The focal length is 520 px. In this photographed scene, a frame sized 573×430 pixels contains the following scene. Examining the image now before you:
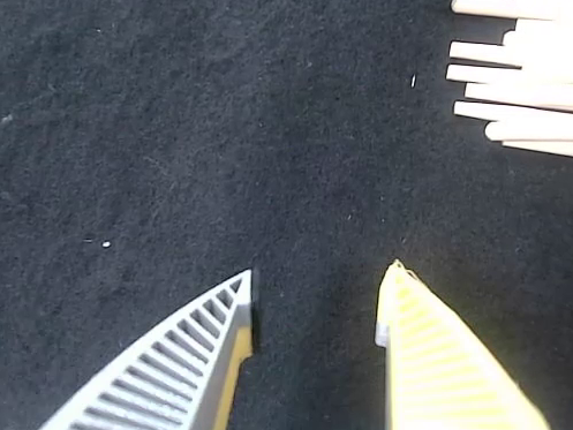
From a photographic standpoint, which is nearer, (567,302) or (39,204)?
(567,302)

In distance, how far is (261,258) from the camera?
0.163 metres

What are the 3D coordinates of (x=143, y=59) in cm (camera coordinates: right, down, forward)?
(-5.1, -5.6, 18.6)

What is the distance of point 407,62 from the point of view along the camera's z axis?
0.174m

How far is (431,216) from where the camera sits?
0.160m

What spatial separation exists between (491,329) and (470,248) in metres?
0.023

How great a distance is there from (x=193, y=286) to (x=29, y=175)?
7.1 centimetres

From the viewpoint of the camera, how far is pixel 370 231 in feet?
0.529

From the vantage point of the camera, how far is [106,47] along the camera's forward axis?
18.9 centimetres

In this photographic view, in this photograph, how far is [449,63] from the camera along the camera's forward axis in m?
0.172

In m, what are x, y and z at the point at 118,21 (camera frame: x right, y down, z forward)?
(-0.062, -0.071, 0.191)

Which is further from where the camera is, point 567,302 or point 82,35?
point 82,35

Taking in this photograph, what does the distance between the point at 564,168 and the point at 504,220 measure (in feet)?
0.080

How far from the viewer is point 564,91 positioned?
160 mm

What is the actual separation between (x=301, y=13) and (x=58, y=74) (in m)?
0.090

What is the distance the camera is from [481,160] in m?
0.163

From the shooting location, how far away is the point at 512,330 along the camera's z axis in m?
0.149

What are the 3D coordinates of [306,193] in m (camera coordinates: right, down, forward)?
(0.006, -0.007, 0.167)

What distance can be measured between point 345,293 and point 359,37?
8.7cm

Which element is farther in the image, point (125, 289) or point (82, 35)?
point (82, 35)

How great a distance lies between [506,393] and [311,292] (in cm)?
7.6
